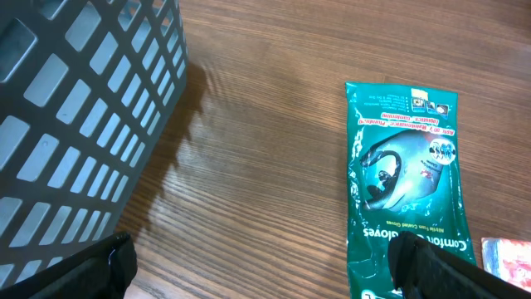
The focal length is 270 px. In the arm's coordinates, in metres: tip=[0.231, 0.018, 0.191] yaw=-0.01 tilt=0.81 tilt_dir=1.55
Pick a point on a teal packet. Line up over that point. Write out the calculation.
Teal packet: at (402, 171)
Where the gripper would land: (262, 248)
Error right in the picture ≈ 0.156 m
Error up in the picture ≈ 0.082 m
Picture right, in the arm's axes = (cos(yaw), sin(yaw)) = (cos(-0.01), sin(-0.01)) = (1.000, -0.010)
Picture up, in the arm's axes = (-sin(yaw), cos(yaw)) = (0.010, 1.000)
Move = error right * picture right + error up * picture up = 0.156 * (1.000, -0.010) + 0.082 * (0.010, 1.000) = (0.157, 0.080) m
New position = tip + move = (0.231, 0.018) + (0.157, 0.080) = (0.388, 0.098) m
Distance to move = sqrt(0.157^2 + 0.080^2) = 0.176 m
Already lined up (within 0.02 m)? 0.176 >= 0.02, so no
